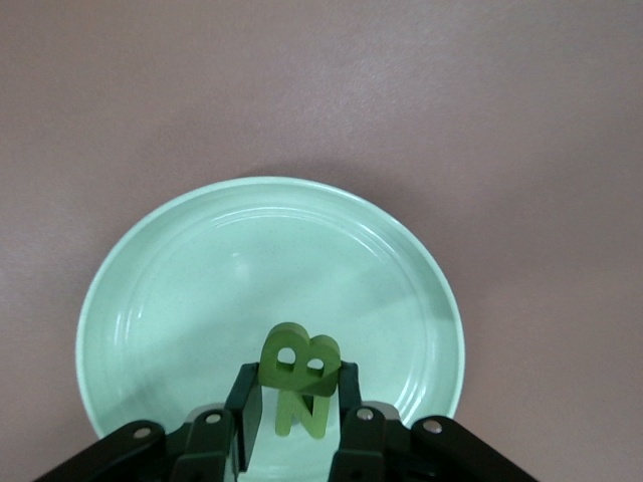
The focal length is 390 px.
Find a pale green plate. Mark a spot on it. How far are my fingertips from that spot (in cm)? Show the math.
Where the fingertips would meet: at (298, 384), depth ≈ 16.4 cm
Pale green plate: at (239, 256), depth ≈ 21.1 cm
Forward = object depth - fingertip depth = 21.1 - 16.4 = 4.7 cm
Right of the fingertips ≈ -3.5 cm
Down from the fingertips ≈ -5.2 cm
Distance = sqrt(forward^2 + right^2 + down^2) = sqrt(4.7^2 + (-3.5)^2 + (-5.2)^2) = 7.8 cm
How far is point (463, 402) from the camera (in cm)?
23.7
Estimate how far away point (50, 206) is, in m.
0.21
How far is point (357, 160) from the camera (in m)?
0.21
